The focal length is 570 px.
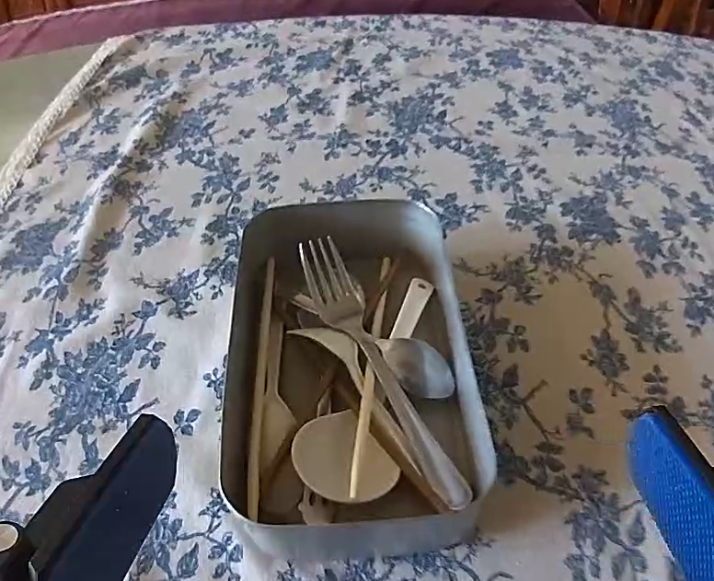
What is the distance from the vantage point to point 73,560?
0.241 feet

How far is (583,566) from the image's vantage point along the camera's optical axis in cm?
24.4

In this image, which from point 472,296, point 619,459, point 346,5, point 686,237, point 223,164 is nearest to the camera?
point 619,459

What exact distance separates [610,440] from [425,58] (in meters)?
0.501

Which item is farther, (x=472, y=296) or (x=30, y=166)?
(x=30, y=166)

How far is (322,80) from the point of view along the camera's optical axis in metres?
0.593

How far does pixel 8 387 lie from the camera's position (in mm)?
328

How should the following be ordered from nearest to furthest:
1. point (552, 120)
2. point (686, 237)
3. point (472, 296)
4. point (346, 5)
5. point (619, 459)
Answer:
point (619, 459), point (472, 296), point (686, 237), point (552, 120), point (346, 5)

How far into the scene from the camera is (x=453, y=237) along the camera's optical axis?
413 millimetres

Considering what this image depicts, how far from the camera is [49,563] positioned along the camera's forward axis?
6.8cm

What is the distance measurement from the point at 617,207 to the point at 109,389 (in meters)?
0.408

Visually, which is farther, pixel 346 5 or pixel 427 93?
pixel 346 5

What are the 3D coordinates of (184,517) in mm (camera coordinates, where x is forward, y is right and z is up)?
(272, -92, -119)

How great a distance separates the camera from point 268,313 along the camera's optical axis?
13.60 inches

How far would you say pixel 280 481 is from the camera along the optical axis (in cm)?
27.0

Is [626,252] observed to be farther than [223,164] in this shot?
No

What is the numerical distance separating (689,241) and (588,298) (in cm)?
12.5

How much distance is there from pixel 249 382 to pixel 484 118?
0.367m

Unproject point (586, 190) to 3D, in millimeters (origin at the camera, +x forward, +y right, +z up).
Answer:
(450, 195, 85)

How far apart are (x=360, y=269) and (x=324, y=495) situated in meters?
0.174

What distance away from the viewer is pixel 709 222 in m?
0.418

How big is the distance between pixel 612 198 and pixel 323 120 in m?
0.280

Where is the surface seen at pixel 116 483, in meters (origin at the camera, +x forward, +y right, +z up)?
(0.092, -0.044, -0.035)
